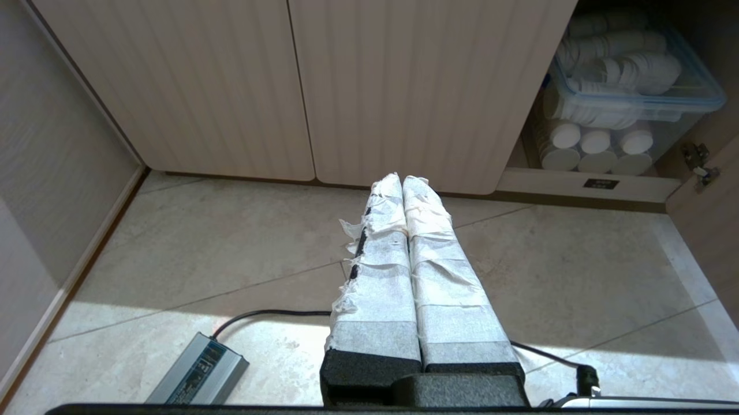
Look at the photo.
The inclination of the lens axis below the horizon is 52 deg.
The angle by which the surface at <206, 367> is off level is 3 deg.
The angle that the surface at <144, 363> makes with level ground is 0 deg.
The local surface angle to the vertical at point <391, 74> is 2 deg.
